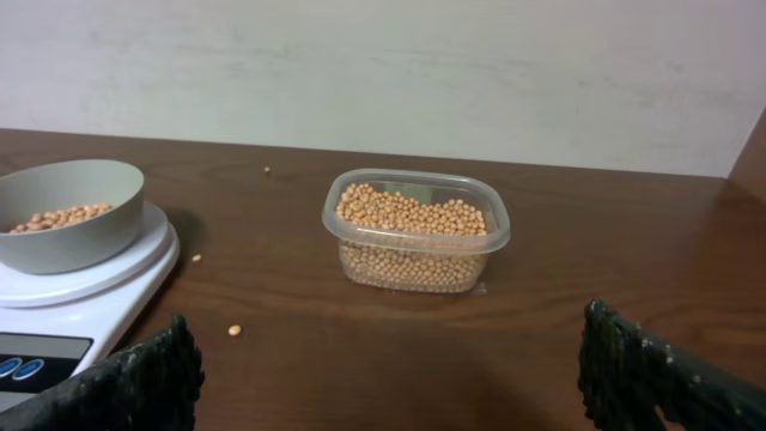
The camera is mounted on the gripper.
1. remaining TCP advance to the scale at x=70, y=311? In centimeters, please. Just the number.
15.0
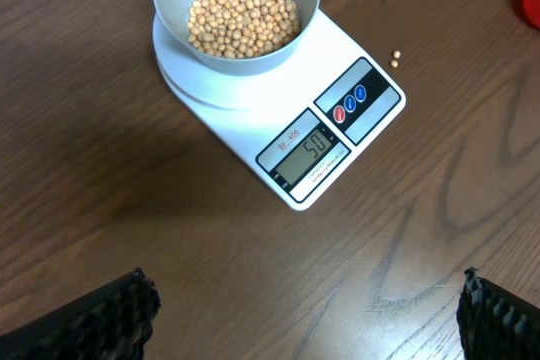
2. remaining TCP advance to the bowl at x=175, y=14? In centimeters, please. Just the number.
20.2
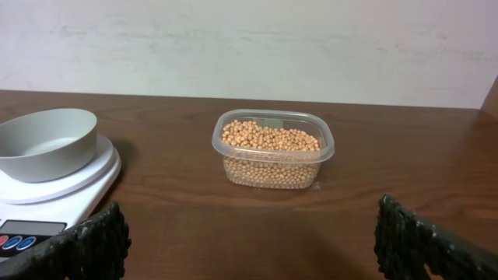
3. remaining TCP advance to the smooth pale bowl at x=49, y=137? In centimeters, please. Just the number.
24.7
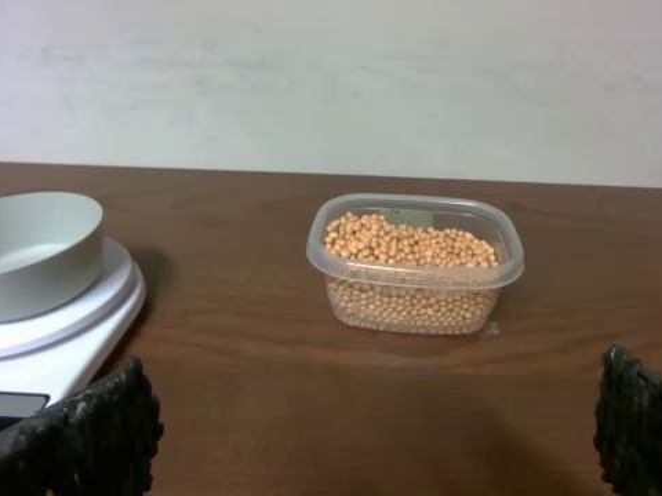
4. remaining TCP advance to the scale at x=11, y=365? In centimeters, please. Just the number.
15.6
